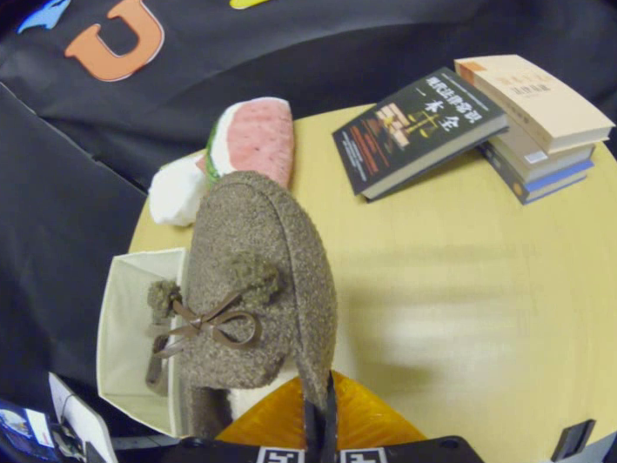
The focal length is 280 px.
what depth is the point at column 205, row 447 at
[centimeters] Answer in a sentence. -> The distance between the lens and the point at column 205, row 447 is 5.5 cm.
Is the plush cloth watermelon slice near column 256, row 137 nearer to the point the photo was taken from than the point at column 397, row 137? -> No.
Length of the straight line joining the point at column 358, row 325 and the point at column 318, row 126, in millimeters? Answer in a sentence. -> Between the point at column 358, row 325 and the point at column 318, row 126, the distance is 477 mm.
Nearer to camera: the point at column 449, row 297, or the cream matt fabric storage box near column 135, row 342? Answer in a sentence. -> In this photo, of the point at column 449, row 297 and the cream matt fabric storage box near column 135, row 342, the one closer to the camera is the point at column 449, row 297.
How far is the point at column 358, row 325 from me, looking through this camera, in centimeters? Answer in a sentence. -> From the lens, the point at column 358, row 325 is about 34.0 cm away.
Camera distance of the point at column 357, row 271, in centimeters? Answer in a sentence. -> The point at column 357, row 271 is at a depth of 38.4 cm.
